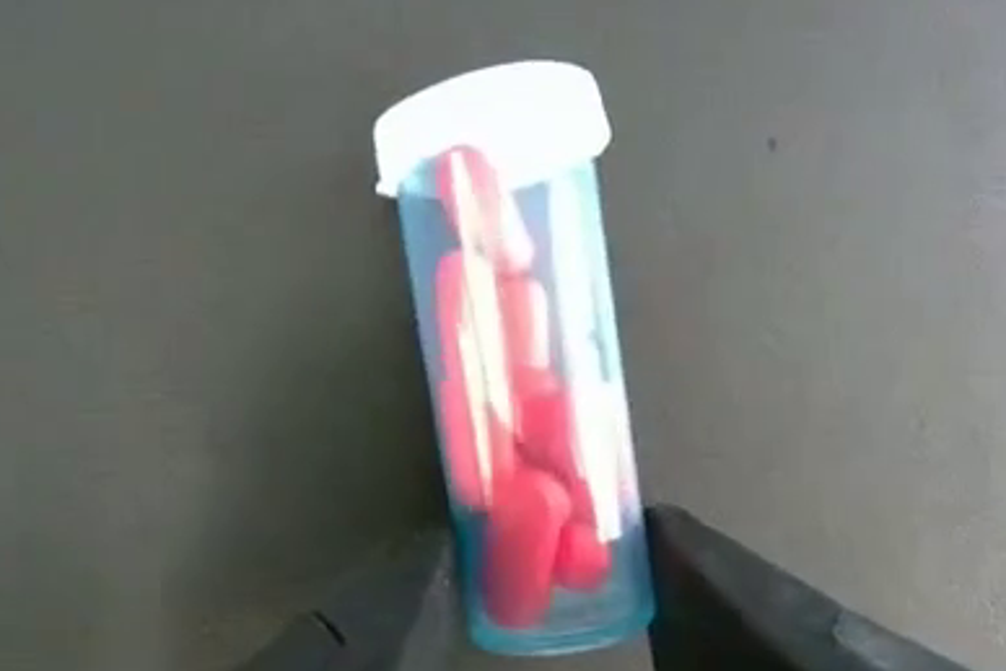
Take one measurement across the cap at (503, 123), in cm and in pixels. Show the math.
Physical size ≈ 2.7 cm
Opposite edges: (375, 134), (605, 116)
Size in pixels = √((605 − 375)² + (134 − 116)²) = 231 px
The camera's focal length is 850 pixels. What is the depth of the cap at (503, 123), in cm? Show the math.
Distance = focal length × physical size ÷ size in pixels = 850 × 2.7 ÷ 231 = 9.9 cm
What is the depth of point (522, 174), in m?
0.096
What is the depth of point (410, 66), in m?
0.110
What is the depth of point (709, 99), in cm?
11.7
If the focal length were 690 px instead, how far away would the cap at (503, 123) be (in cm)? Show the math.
Distance = focal length × physical size ÷ size in pixels = 690 × 2.7 ÷ 231 = 8.1 cm
